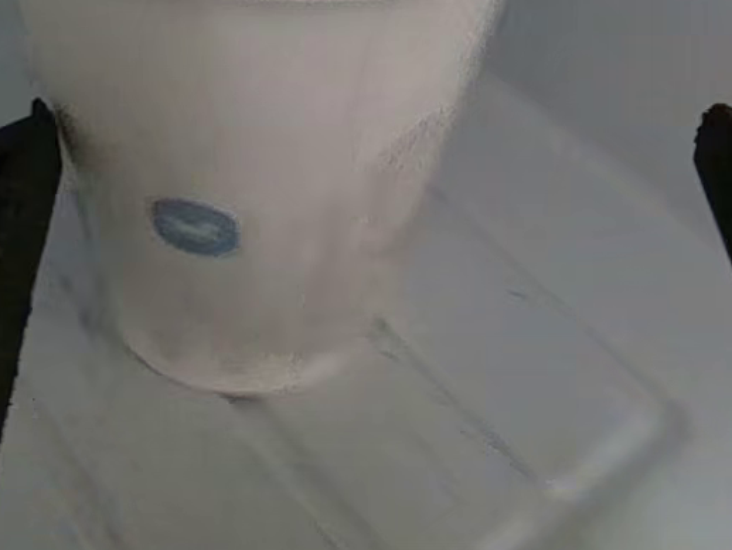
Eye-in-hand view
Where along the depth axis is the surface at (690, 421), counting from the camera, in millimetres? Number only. 172
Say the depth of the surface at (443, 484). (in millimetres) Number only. 157
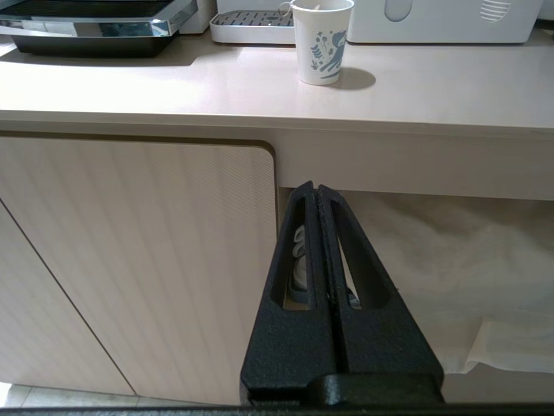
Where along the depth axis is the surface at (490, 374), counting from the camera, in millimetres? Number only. 742
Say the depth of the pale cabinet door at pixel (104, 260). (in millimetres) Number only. 626
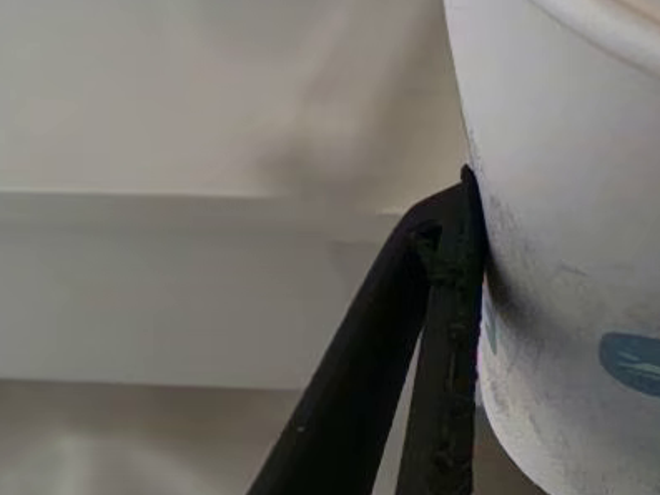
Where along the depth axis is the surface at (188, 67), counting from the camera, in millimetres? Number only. 469
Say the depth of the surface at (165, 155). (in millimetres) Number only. 416
